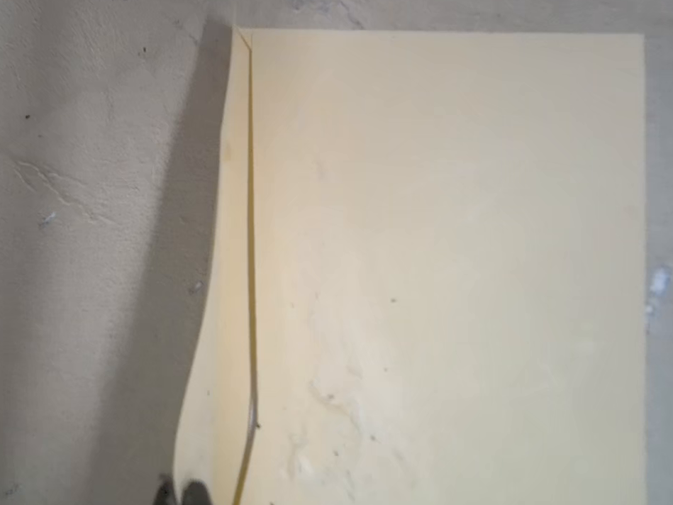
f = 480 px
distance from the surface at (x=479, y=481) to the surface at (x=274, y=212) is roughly 3.2 in
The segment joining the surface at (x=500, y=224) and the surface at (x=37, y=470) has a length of 5.8 in.
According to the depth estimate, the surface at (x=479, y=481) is 5.5 in from the camera.
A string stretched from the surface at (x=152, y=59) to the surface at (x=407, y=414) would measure 4.8 in.
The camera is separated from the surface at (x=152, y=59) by 5.5 in.
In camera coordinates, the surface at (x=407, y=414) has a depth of 5.4 in.
